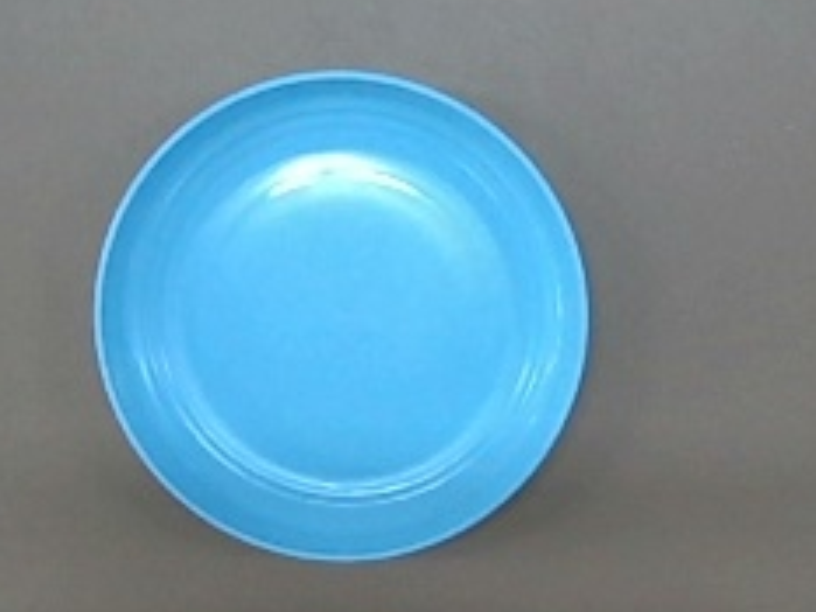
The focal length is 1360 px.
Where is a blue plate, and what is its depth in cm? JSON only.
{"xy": [344, 295], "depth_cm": 56.1}
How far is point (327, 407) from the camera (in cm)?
56.4
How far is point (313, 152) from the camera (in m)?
0.554
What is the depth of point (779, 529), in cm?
57.1
